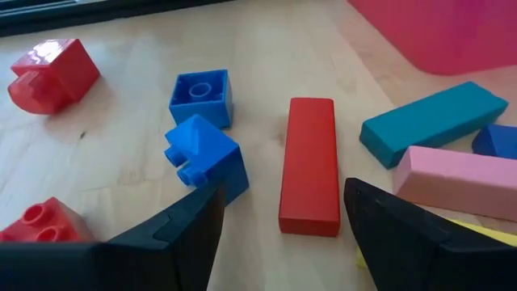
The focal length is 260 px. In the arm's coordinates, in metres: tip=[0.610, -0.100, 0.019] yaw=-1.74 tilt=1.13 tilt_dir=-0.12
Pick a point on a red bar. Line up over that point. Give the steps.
Red bar: pixel (309, 164)
Going straight down, the gripper lands at: (284, 196)
Error right in the image ≈ 0.012 m
Error up in the image ≈ 0.016 m
Image right, in the arm's axes = (cos(yaw), sin(yaw)) = (cos(-1.74), sin(-1.74)) = (-0.168, -0.986)
Image up, in the arm's axes = (-sin(yaw), cos(yaw)) = (0.986, -0.168)
Move = error right · image right + error up · image up = 0.012 · (-0.168, -0.986) + 0.016 · (0.986, -0.168) = (0.014, -0.015) m
Target = tip + move = (0.610, -0.100) + (0.014, -0.015) = (0.624, -0.115) m
Length of the move = √(0.014² + (-0.015)²) = 0.021 m
Lined up to begin with (within 0.02 m)? 0.021 ≥ 0.02, so no
